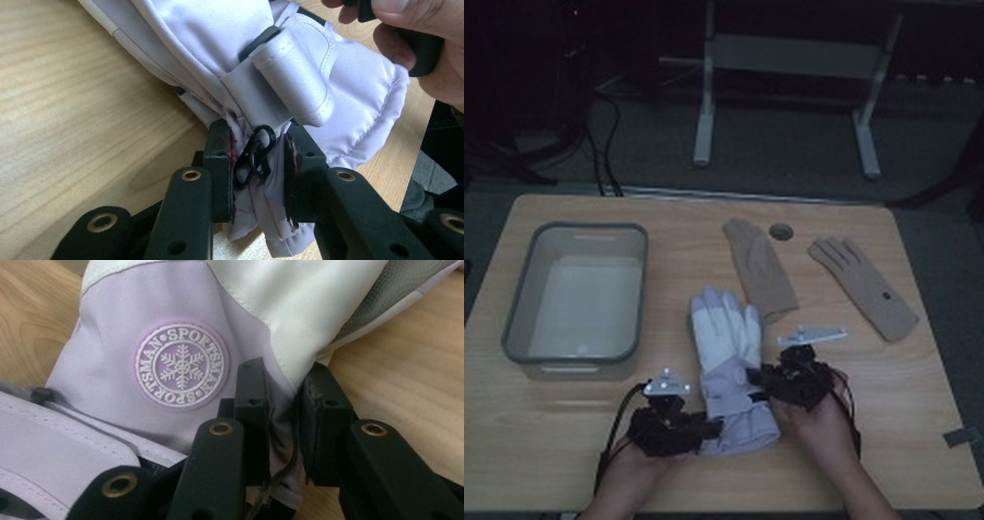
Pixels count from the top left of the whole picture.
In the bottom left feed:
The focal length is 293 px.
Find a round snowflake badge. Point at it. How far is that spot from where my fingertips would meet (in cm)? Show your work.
Where the fingertips would meet: at (274, 388), depth ≈ 11.2 cm
Round snowflake badge: at (181, 363), depth ≈ 8.9 cm
Ahead = object depth - fingertip depth = 8.9 - 11.2 = -2.3 cm
Right of the fingertips ≈ -3.0 cm
Down from the fingertips ≈ -0.9 cm
Distance = √(ahead² + right² + down²) = √((-2.3)² + (-3.0)² + (-0.9)²) = 3.9 cm
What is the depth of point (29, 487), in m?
0.084
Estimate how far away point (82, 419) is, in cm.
9.7
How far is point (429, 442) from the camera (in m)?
0.117
